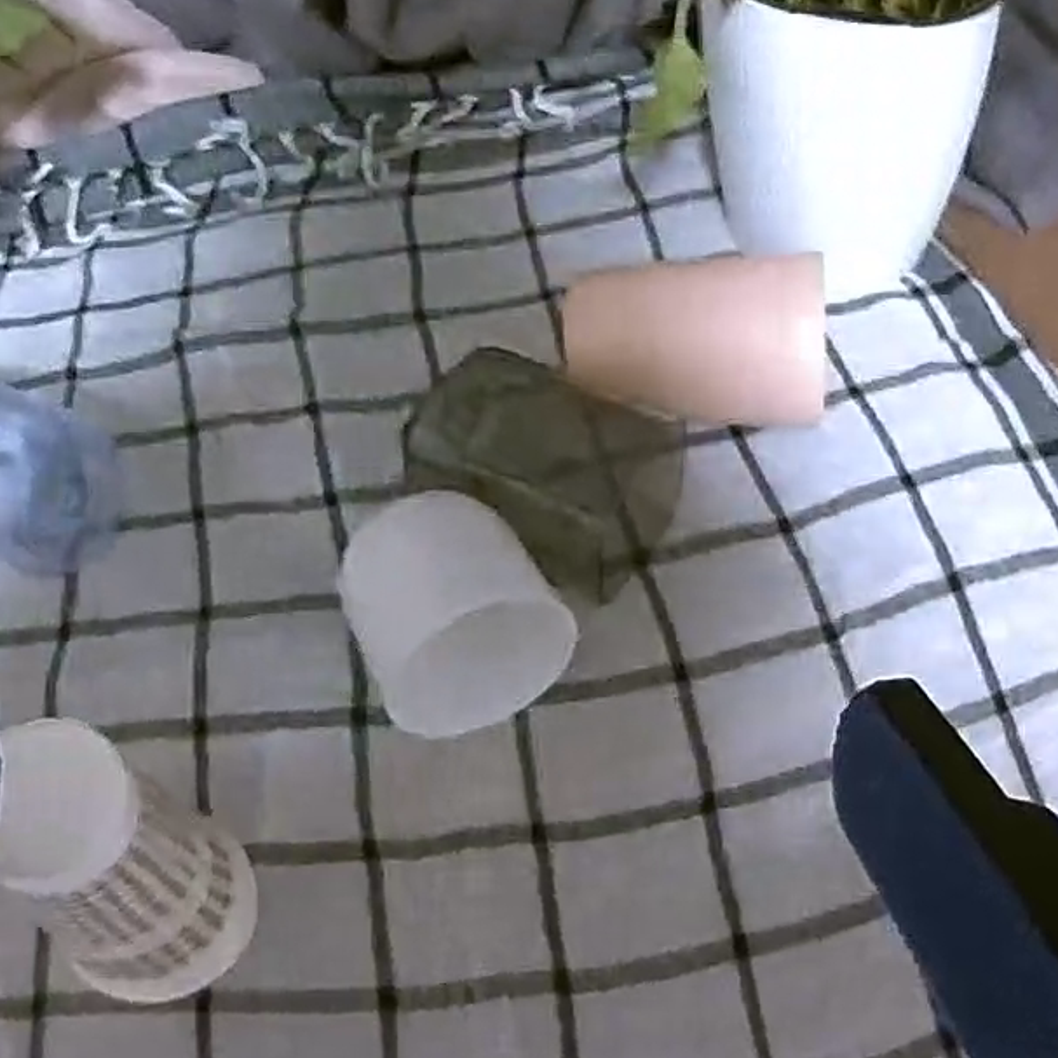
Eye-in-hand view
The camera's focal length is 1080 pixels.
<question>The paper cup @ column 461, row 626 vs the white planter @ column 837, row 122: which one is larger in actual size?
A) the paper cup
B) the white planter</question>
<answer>B)</answer>
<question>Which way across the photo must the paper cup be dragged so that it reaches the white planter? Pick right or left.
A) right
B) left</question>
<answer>A)</answer>
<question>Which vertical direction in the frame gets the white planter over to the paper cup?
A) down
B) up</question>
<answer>A)</answer>
